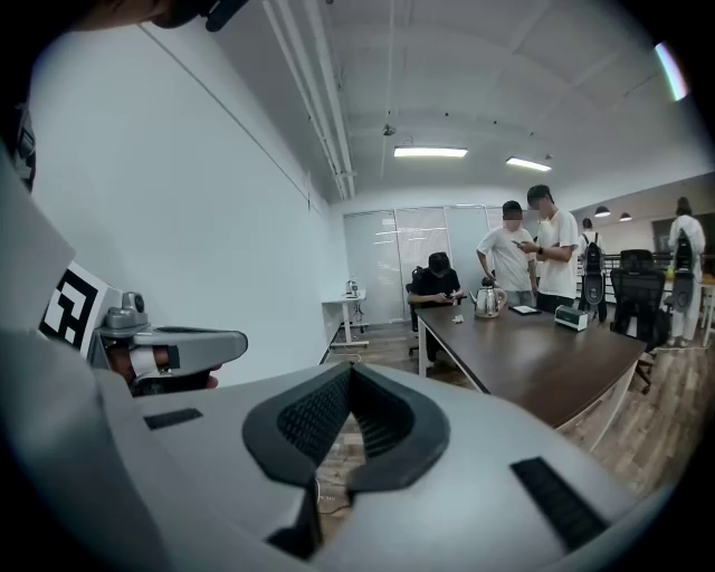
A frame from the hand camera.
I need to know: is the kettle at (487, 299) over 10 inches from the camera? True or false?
True

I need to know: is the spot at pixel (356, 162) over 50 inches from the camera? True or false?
True

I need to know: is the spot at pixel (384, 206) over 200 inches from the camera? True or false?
False

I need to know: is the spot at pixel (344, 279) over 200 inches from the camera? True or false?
False

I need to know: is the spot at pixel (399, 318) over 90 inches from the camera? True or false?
True

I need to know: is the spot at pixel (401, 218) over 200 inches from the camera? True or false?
False

